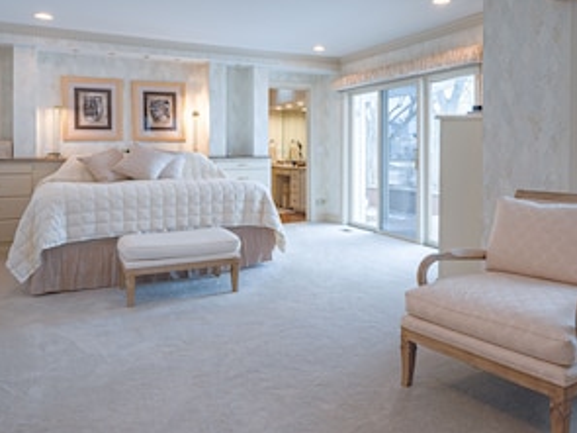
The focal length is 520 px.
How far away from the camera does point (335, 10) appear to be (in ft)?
17.1

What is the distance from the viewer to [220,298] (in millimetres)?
4315

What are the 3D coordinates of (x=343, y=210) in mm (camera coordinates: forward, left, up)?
(8054, -901, 109)

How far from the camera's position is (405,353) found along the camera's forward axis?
8.47 ft

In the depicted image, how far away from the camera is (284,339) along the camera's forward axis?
3346 mm

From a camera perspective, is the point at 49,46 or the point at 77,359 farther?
the point at 49,46

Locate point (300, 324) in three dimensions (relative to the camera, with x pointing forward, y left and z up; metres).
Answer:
(3.63, -0.11, -0.73)

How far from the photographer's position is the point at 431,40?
5933 mm

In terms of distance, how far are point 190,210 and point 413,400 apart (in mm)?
3117

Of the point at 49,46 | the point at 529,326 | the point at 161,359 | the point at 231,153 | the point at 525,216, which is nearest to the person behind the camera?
the point at 529,326

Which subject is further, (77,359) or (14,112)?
(14,112)

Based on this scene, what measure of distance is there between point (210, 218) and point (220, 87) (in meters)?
3.18

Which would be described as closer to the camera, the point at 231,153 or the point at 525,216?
the point at 525,216

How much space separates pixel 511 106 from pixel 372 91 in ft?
13.5

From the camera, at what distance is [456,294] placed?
231 cm

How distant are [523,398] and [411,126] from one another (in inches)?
181

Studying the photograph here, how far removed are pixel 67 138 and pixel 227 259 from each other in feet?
12.5

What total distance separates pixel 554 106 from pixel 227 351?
2464mm

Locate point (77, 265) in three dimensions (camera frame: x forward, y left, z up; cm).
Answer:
(466, 172, -39)

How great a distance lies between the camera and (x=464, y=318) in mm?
2209

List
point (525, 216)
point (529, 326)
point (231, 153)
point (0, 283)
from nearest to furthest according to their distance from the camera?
point (529, 326), point (525, 216), point (0, 283), point (231, 153)

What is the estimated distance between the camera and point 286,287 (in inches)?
181

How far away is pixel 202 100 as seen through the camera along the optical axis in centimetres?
771
